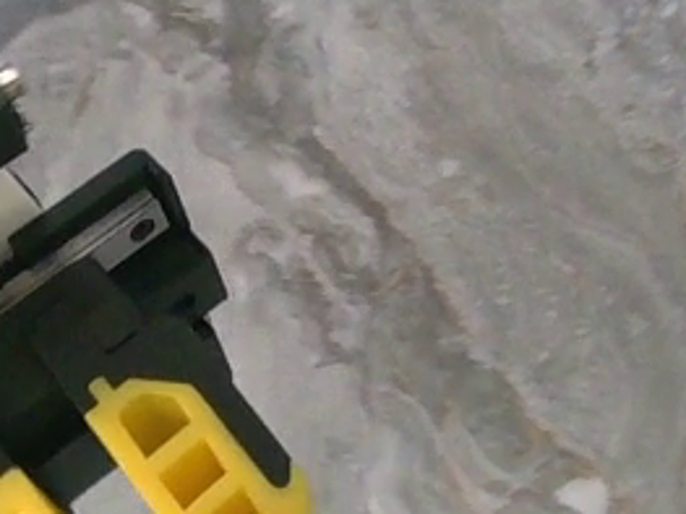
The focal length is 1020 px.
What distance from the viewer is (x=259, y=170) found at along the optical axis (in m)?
0.547

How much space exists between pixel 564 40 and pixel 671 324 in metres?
0.170

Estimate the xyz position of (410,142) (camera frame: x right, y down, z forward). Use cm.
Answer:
(3.3, -5.7, 51.7)

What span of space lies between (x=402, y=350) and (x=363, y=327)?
24 millimetres

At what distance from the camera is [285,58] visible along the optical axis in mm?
589

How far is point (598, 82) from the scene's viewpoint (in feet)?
1.615

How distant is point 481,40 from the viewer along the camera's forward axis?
1.762 feet

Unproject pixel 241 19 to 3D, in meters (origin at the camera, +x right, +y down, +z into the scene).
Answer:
(-0.063, -0.145, 0.626)

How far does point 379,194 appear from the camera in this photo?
50.5cm

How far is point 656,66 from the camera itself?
486 mm

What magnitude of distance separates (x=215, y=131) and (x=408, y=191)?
0.443 feet

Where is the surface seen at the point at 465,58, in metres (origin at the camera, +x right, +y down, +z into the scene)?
(0.062, -0.101, 0.534)

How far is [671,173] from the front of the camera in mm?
450

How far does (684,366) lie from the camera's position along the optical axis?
1.309ft

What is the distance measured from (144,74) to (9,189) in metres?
0.452

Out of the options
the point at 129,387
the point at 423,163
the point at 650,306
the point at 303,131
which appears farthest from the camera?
the point at 303,131

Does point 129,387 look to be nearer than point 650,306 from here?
Yes

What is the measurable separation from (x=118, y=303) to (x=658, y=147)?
12.95 inches

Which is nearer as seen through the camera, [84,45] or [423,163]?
[423,163]

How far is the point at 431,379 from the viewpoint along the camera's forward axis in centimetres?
43.7

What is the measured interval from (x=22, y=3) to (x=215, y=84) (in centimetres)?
25.4

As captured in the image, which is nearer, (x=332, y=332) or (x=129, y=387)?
(x=129, y=387)

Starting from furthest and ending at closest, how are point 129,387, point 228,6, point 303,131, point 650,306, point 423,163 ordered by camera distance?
point 228,6 > point 303,131 > point 423,163 > point 650,306 > point 129,387
